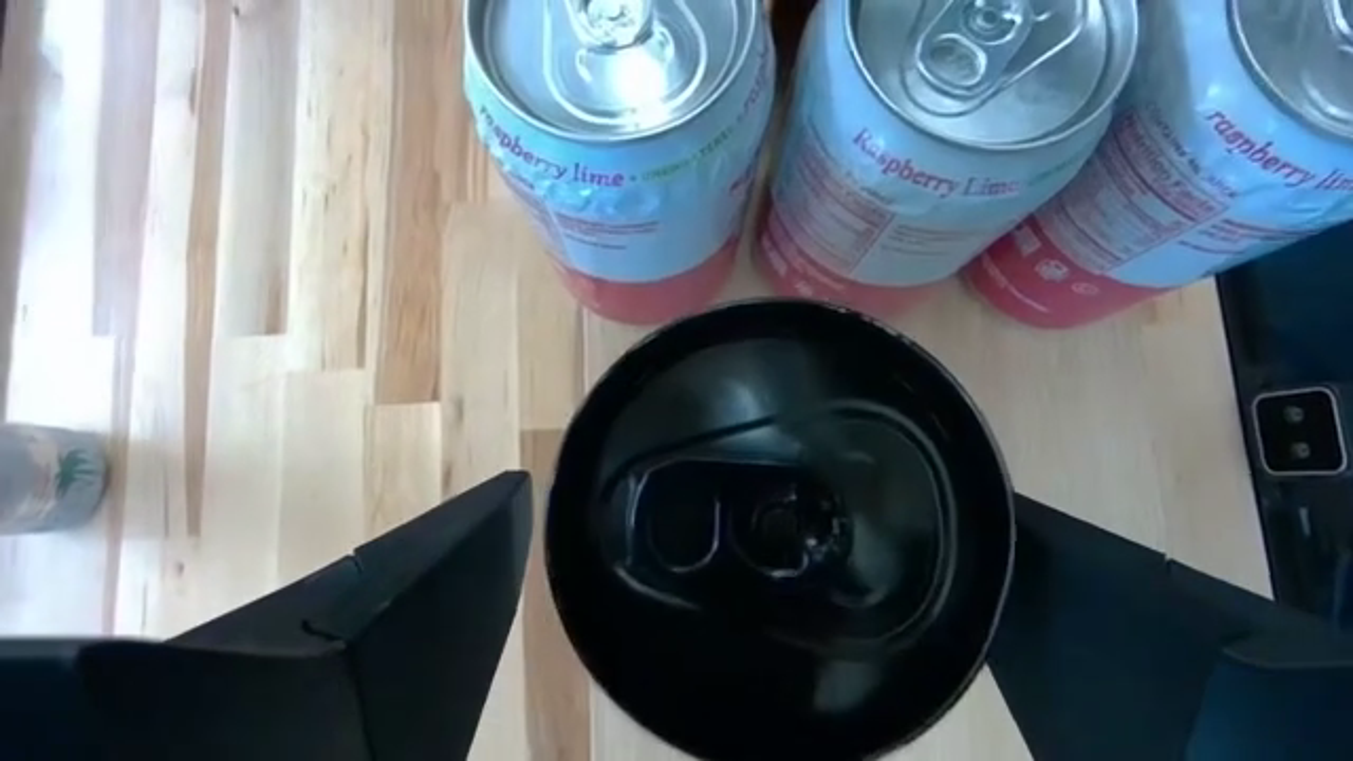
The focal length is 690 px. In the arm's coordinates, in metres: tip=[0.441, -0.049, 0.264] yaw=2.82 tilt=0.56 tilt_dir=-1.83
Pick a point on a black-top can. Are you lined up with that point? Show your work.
Black-top can: at (781, 518)
Where the gripper would land: (744, 504)
Offset right in the picture: about 0.003 m
Offset up in the picture: about -0.003 m
Picture right, in the arm's axes = (cos(yaw), sin(yaw)) = (cos(2.82), sin(2.82)) = (-0.949, 0.316)
Picture up, in the arm's axes = (-sin(yaw), cos(yaw)) = (-0.316, -0.949)
Move = offset right * picture right + offset up * picture up = 0.003 * (-0.949, 0.316) + (-0.003) * (-0.316, -0.949) = (-0.002, 0.004) m
New position = tip + move = (0.441, -0.049) + (-0.002, 0.004) = (0.439, -0.045) m
Length of the move = sqrt((-0.002)^2 + 0.004^2) = 0.004 m
Lined up (within 0.02 m)? 0.004 < 0.02, so yes
